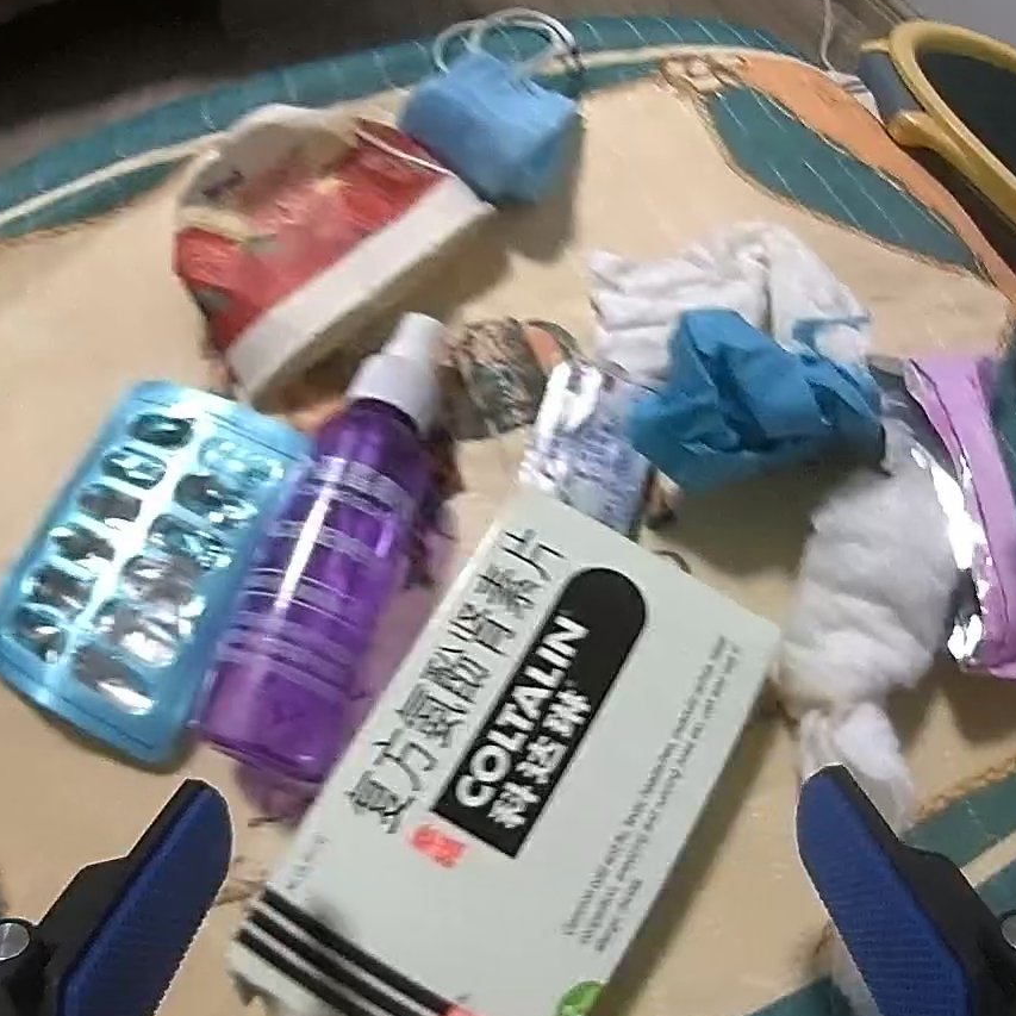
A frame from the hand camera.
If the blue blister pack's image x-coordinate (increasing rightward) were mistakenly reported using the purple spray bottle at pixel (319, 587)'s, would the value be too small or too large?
Too large

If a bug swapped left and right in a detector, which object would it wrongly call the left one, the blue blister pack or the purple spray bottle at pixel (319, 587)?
The purple spray bottle

